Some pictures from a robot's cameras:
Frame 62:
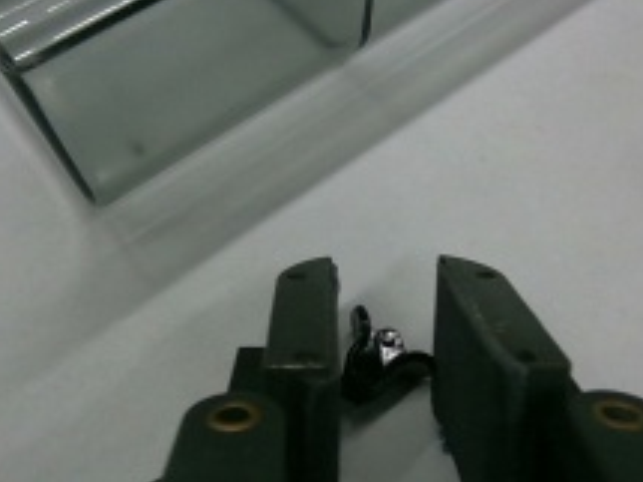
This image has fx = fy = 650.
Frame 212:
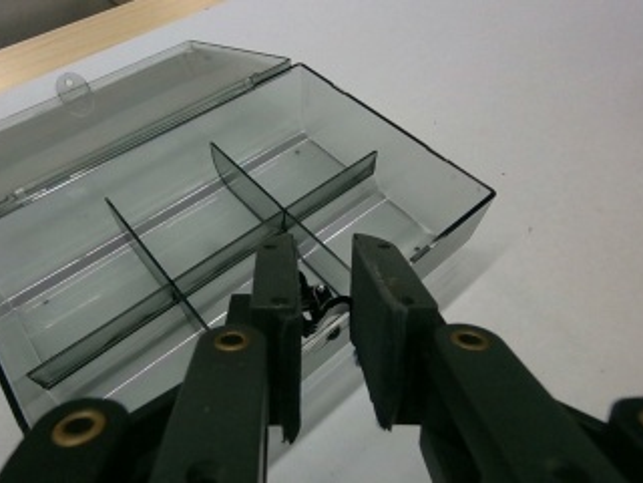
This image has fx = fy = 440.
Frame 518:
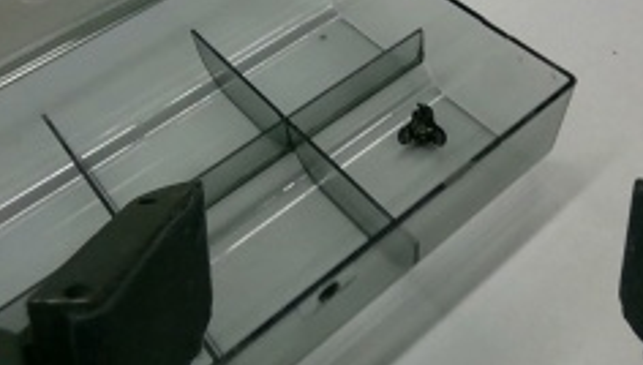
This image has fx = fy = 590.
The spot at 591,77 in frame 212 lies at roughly 32 cm from the camera.
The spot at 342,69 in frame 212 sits 31 cm from the camera.
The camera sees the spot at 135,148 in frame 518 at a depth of 22 cm.
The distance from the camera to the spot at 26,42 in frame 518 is 27 cm.
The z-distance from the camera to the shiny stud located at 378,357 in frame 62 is 9 cm.
